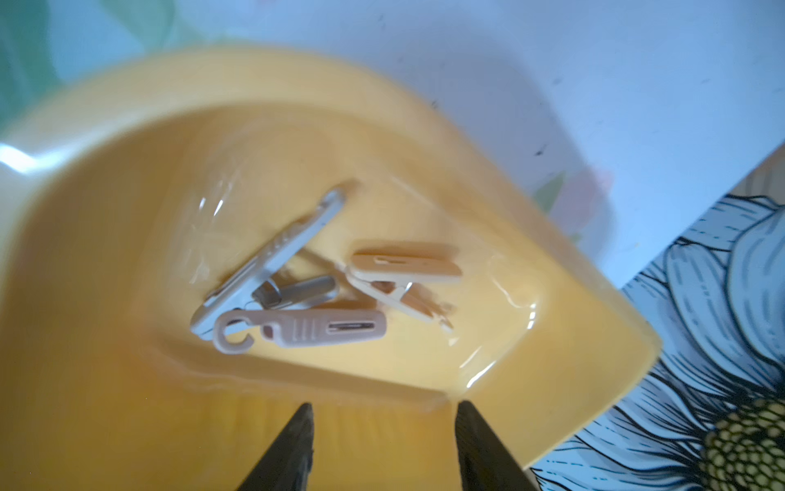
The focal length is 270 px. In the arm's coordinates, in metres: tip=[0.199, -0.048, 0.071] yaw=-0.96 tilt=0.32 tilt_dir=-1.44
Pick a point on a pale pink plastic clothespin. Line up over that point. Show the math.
Pale pink plastic clothespin: pixel (374, 271)
Going straight down, the gripper lands at: (360, 311)
Gap right in the picture ≈ 0.008 m
Gap up in the picture ≈ 0.021 m
Picture right, in the arm's axes = (cos(yaw), sin(yaw)) = (cos(-0.96), sin(-0.96)) = (0.574, -0.819)
Picture up, in the arm's axes = (-sin(yaw), cos(yaw)) = (0.819, 0.574)
Move = gap right × picture right + gap up × picture up = 0.008 × (0.574, -0.819) + 0.021 × (0.819, 0.574) = (0.022, 0.006) m
Goal = tip + move = (0.199, -0.048) + (0.022, 0.006) = (0.221, -0.042) m
Length of the move = √(0.022² + 0.006²) = 0.023 m
Lined up before the move (within 0.02 m)? 0.023 ≥ 0.02, so no
